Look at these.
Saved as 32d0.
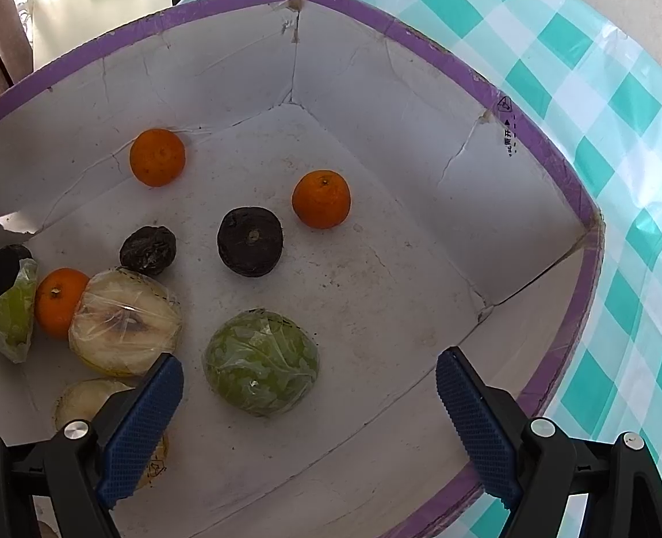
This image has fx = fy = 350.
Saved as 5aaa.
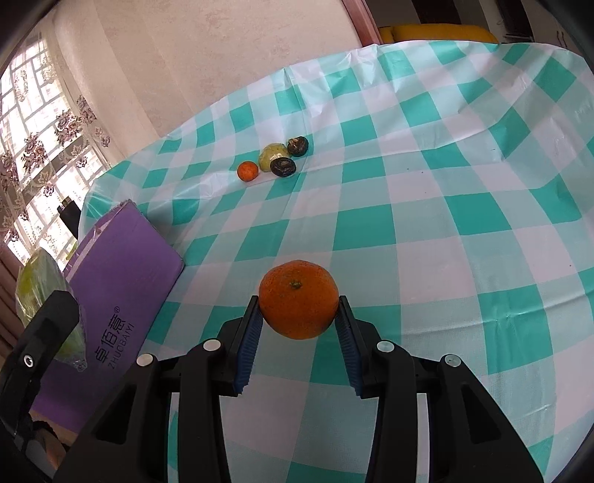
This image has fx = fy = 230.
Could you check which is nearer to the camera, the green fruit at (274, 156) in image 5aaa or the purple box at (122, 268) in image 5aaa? purple box
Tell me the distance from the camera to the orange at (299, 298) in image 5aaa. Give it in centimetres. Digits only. 10.4
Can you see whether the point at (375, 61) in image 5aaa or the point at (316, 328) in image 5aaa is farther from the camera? point at (375, 61) in image 5aaa
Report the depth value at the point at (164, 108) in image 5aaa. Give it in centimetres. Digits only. 71.4
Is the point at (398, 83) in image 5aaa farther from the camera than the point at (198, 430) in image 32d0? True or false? True
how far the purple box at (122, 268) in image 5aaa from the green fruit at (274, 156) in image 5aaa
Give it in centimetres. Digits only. 30.3
